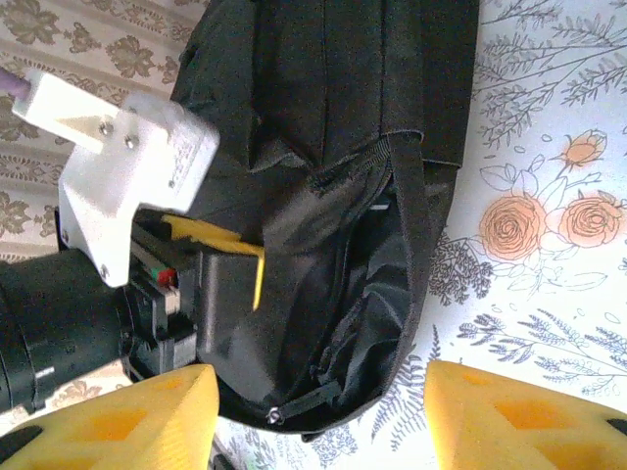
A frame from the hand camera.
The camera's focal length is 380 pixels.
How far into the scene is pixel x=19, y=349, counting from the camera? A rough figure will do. 13 cm.
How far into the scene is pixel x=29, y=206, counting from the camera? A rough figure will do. 56 cm.
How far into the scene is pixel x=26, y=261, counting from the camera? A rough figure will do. 16 cm.
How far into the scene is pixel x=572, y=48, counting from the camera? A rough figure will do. 21 cm.
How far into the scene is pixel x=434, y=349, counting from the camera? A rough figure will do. 26 cm.
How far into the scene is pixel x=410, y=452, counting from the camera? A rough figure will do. 27 cm.
